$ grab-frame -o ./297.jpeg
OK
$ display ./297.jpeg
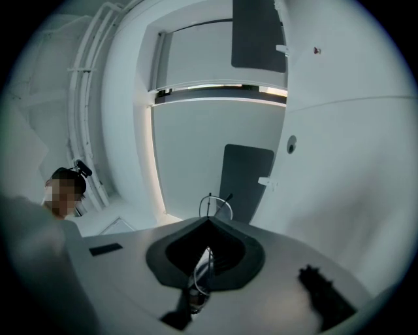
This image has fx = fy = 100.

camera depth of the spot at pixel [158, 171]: 920 millimeters
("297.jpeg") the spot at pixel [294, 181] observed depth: 244 millimeters
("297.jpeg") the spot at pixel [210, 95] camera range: 602 millimeters
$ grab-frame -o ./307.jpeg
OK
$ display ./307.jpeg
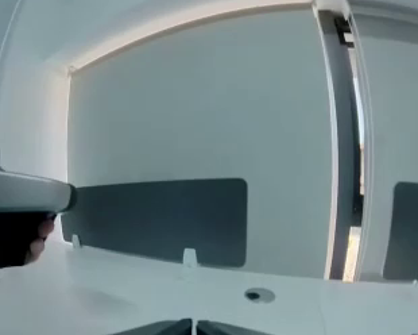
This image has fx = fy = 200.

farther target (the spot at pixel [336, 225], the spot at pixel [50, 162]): the spot at pixel [50, 162]
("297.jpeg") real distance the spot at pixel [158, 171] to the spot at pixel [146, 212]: 584 millimeters
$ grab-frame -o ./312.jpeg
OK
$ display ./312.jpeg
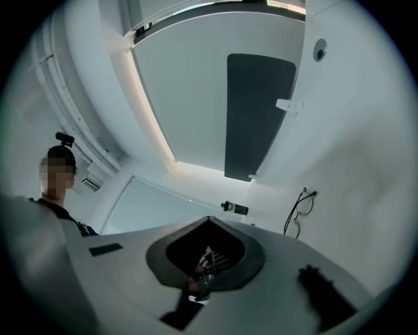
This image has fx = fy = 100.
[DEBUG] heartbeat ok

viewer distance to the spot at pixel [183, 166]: 1178 millimeters
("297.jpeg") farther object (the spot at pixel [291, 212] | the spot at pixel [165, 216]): the spot at pixel [165, 216]
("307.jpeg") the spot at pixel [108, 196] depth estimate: 641 millimeters
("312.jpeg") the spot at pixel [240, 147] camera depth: 533 millimeters
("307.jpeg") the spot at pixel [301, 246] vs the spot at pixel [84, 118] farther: the spot at pixel [84, 118]
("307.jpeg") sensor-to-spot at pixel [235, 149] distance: 709 millimeters
